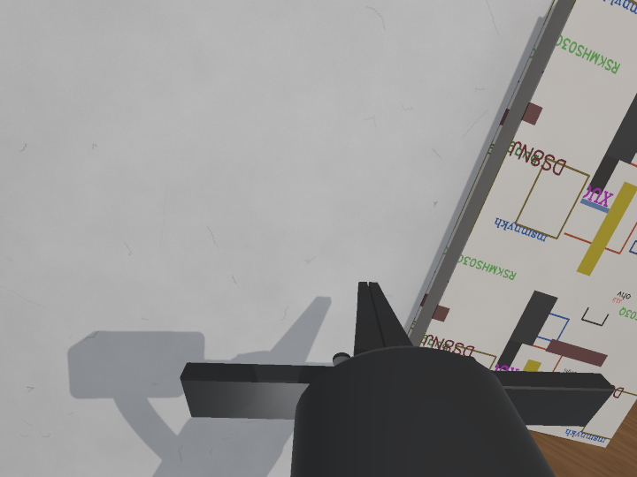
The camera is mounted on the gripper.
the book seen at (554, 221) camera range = 15.9 centimeters.
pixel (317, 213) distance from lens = 16.4 centimeters.
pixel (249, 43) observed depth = 14.2 centimeters.
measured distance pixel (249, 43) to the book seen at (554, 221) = 18.2 centimeters.
